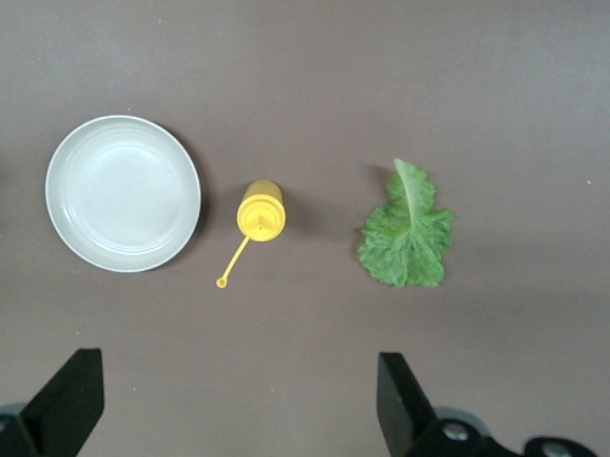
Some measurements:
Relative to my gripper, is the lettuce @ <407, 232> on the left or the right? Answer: right
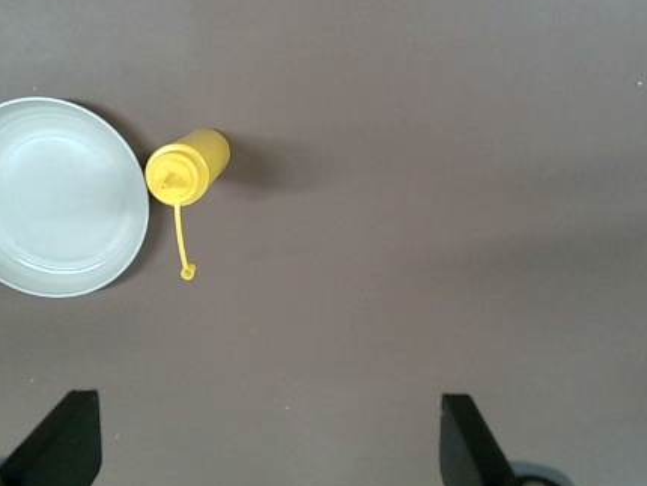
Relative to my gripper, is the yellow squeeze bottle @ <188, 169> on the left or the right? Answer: left
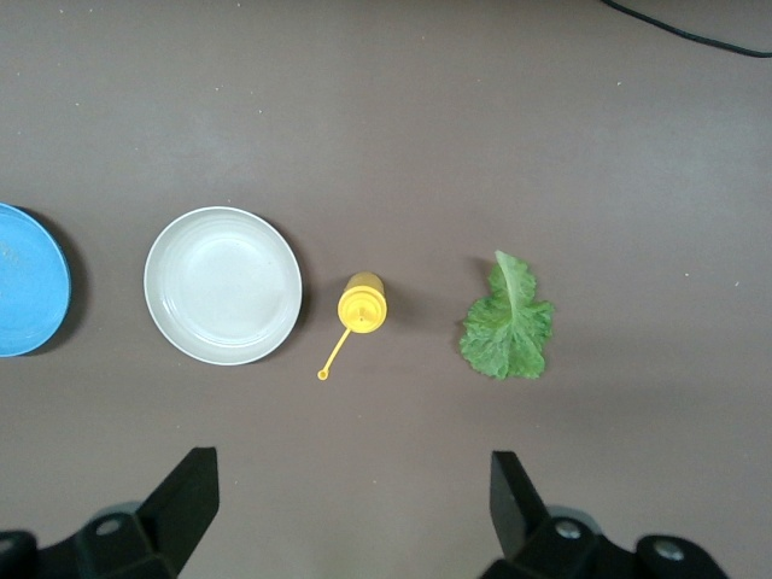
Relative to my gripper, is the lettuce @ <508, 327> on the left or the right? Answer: right
